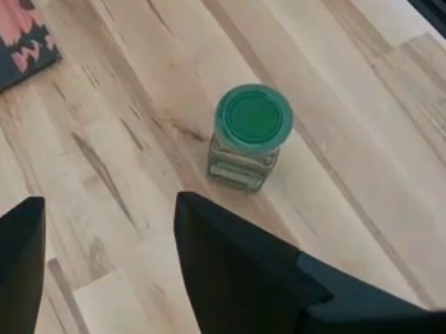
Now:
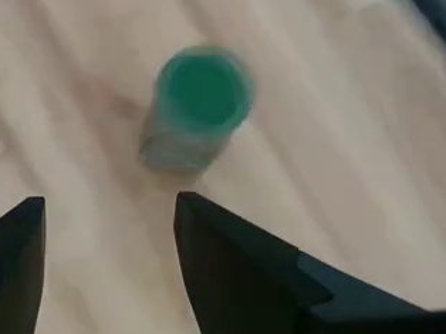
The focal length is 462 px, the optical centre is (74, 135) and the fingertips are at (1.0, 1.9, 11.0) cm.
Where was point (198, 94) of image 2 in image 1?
[247, 120]
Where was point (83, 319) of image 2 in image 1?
[167, 317]
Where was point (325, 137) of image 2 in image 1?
[371, 154]
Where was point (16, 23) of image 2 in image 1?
[101, 72]
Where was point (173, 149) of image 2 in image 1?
[234, 169]
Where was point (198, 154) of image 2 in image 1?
[254, 171]
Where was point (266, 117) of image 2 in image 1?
[316, 140]
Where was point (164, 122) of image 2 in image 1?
[224, 147]
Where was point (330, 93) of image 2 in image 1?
[374, 117]
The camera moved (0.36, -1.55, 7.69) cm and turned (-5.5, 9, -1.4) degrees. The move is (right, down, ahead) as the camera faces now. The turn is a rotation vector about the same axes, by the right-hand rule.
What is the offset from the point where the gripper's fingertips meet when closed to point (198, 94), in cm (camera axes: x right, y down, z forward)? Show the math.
Match in image 1: (247, 120)
Lens distortion: small
With the camera's turn undone = (247, 120) rotated by (5.5, -9, 1.4) degrees = (170, 80)
Parallax in x = 170 - 198 = -28 px
Pixels from centre = 170 - 74 = 96 px
Depth = (focal length * move right - pixels from centre * move ahead) / parallax = (462 * 0.36 - 96 * 7.69) / (-28) = (166.32 - 738.24) / (-28) = -571.92 / (-28) = 20.4 cm
Right of the camera = (x - centre x) * depth / focal length = (198 - 74) * 20.4 / 462 = 5.5 cm
Down from the camera = (y - centre y) * depth / focal length = (94 - 135) * 20.4 / 462 = -1.8 cm
From the fingertips = (right, down, depth) - fingertips = (5.5, -1.8, 20.4) - (1.0, 1.9, 11.0) = (4.5, -3.7, 9.4) cm
Is that point where the fingertips would close? no
